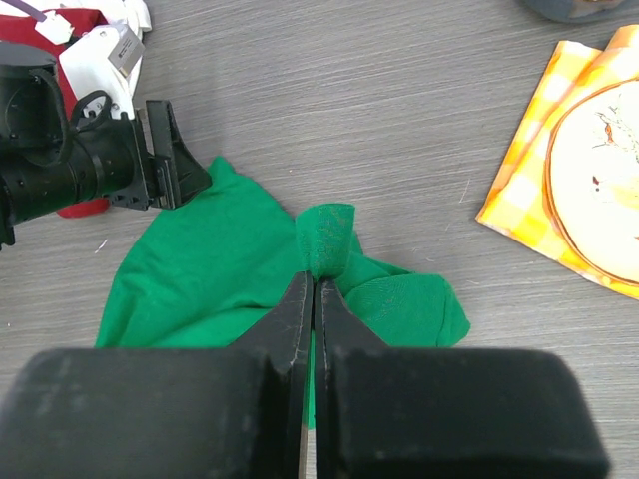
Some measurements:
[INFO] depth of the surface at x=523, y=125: 39.6 centimeters
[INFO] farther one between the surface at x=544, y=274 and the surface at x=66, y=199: The surface at x=544, y=274
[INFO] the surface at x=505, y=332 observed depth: 38.4 centimeters
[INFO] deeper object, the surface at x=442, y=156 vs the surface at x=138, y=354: The surface at x=442, y=156
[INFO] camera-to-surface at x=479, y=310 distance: 39.2 centimeters
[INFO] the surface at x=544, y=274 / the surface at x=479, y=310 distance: 7.2 centimeters
